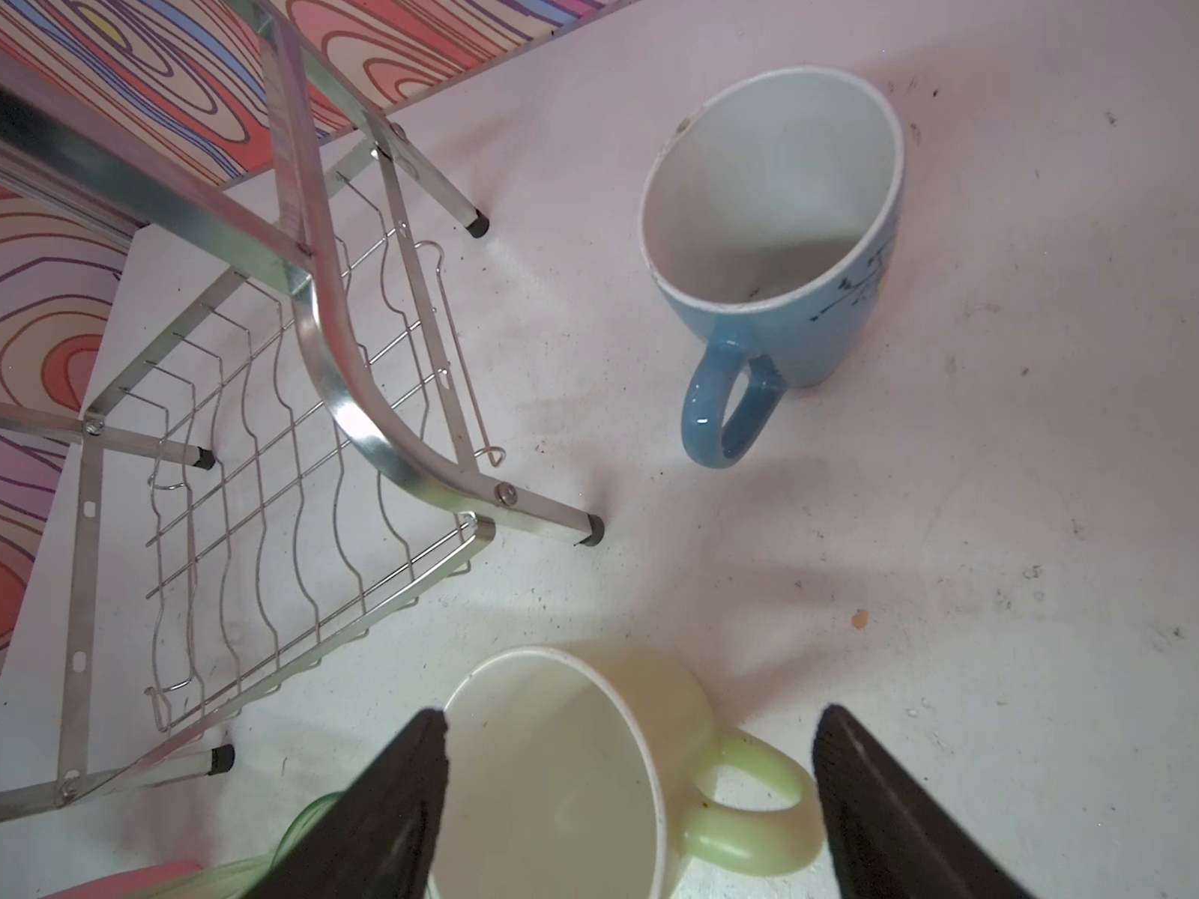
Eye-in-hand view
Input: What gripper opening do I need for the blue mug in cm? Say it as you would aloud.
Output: eight centimetres
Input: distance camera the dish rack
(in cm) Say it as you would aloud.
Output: thirty-eight centimetres
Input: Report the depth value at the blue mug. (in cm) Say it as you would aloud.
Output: nineteen centimetres
